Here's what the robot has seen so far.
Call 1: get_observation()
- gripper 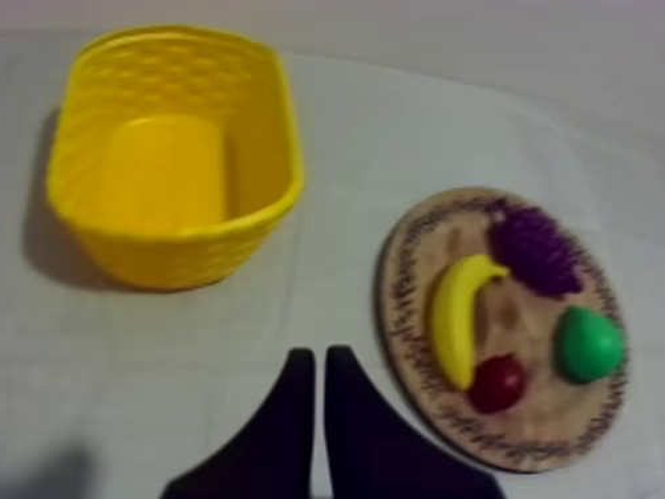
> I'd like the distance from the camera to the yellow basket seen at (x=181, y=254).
Roughly 36 centimeters.
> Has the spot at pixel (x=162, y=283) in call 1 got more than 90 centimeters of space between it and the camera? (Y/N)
N
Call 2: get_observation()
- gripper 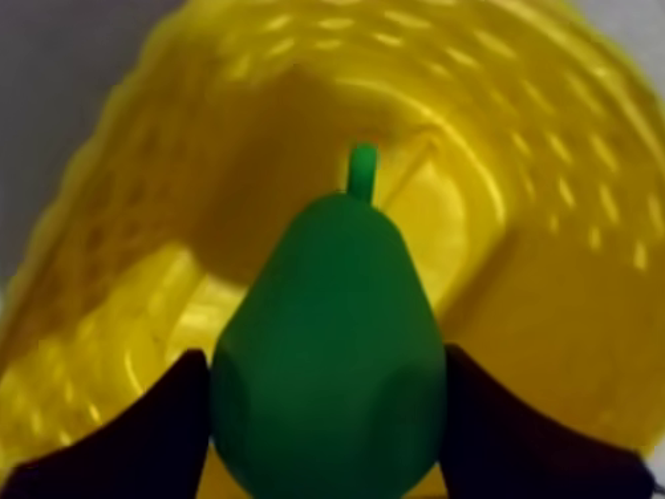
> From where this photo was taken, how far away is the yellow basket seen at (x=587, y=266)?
Maybe 19 centimeters.
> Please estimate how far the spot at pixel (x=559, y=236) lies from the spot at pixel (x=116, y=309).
I'd say 19 centimeters.
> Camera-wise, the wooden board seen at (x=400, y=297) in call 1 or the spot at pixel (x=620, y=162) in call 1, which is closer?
The nearer one is the wooden board seen at (x=400, y=297) in call 1.
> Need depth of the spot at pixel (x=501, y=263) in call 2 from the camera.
I'd estimate 23 centimeters.
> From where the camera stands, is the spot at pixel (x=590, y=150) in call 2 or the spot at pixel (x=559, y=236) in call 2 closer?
That would be the spot at pixel (x=590, y=150) in call 2.
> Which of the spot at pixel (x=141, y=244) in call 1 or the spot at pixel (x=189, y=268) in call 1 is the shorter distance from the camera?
Closer: the spot at pixel (x=141, y=244) in call 1
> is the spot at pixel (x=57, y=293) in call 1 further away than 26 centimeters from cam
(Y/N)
Y
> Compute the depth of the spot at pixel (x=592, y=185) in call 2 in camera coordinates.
Depth: 17 centimeters.
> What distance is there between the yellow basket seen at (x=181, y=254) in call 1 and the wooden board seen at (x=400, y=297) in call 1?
Straight line: 22 centimeters.
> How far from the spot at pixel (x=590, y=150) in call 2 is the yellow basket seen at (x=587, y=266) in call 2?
Roughly 5 centimeters in a straight line.
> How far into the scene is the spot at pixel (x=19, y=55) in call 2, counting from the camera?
The camera is 18 centimeters from the spot at pixel (x=19, y=55) in call 2.
